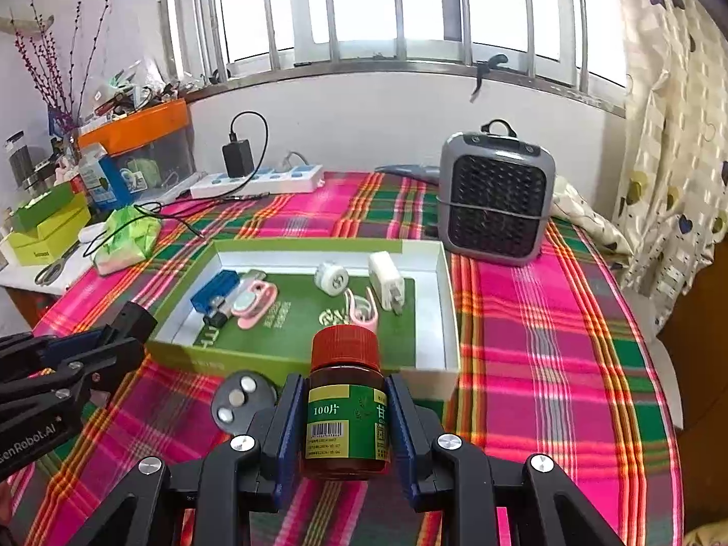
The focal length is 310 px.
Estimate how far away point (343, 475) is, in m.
0.096
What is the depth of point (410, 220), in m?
0.389
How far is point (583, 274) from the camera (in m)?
0.287
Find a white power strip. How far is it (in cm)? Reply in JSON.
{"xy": [257, 180], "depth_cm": 49.5}
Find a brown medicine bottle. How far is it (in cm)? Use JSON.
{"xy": [346, 411], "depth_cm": 9.7}
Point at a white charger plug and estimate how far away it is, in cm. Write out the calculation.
Position in the image: (387, 279)
Opposite edges: (375, 252), (401, 312)
Span in the image = sqrt((401 - 375)^2 + (312 - 252)^2) = 65 px
Real span ≈ 5.6 cm
Depth = focal length * real span / span in the image = 310 * 5.6 / 65 = 26.7 cm
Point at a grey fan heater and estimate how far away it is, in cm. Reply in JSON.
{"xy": [496, 202], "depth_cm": 26.0}
